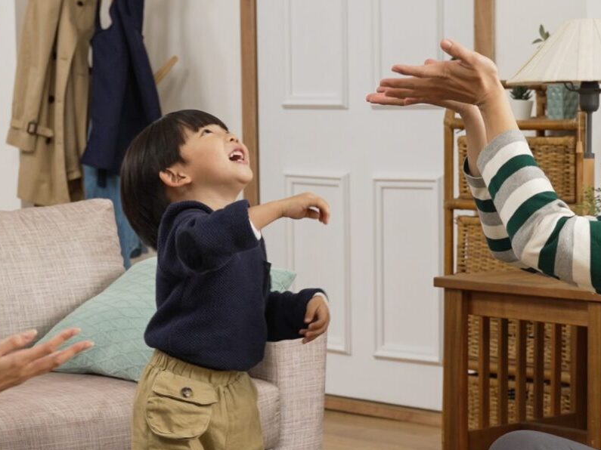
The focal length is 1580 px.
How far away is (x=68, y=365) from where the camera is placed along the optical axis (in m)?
3.45

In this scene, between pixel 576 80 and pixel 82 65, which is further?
pixel 82 65

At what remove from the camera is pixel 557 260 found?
2.38m

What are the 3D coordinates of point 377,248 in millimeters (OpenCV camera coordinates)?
(255, 79, 5206)

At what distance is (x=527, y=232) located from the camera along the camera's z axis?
239cm

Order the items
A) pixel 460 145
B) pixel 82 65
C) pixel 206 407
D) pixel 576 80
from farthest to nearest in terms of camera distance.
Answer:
1. pixel 82 65
2. pixel 460 145
3. pixel 576 80
4. pixel 206 407

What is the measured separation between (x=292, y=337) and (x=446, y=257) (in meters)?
1.89

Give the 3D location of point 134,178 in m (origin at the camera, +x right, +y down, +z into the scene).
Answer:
(-0.27, -0.07, 2.60)

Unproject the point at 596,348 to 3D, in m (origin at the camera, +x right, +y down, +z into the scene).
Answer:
(0.66, 0.27, 3.49)

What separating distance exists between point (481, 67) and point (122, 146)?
11.0ft

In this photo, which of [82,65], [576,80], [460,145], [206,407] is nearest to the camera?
[206,407]

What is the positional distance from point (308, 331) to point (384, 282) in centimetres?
254

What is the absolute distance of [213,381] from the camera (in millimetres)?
2563

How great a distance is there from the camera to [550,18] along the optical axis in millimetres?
4653

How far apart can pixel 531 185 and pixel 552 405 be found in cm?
170

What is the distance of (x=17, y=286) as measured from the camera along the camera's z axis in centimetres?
357

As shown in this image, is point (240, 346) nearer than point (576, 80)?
Yes

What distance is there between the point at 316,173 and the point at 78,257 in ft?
5.96

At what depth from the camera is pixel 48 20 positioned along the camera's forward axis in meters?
5.59

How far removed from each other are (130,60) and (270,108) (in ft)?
1.67

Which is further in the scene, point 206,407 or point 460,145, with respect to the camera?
point 460,145

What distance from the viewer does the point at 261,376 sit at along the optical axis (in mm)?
3361

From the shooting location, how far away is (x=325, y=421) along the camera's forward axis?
5.20 m
